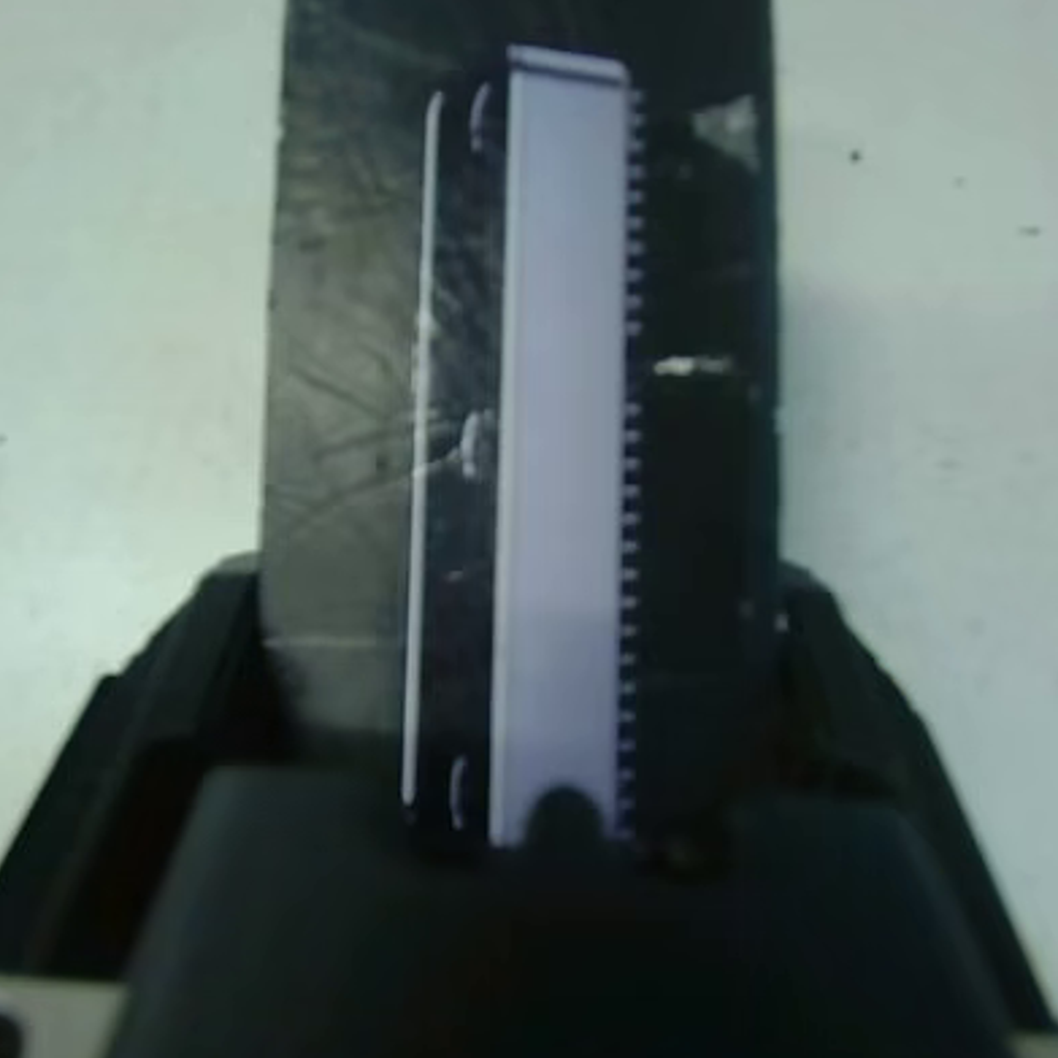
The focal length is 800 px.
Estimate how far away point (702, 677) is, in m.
0.084
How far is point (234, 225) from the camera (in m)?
0.124
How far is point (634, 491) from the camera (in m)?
0.087
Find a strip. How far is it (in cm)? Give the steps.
Position in the image: (566, 447)
Opposite edges: (500, 444), (625, 446)
Apparent size = √((625 - 500)² + (446 - 444)²) = 125 px
Real size ≈ 1.4 cm
Depth = focal length × real size / apparent size = 800 × 1.4 / 125 = 9.0 cm
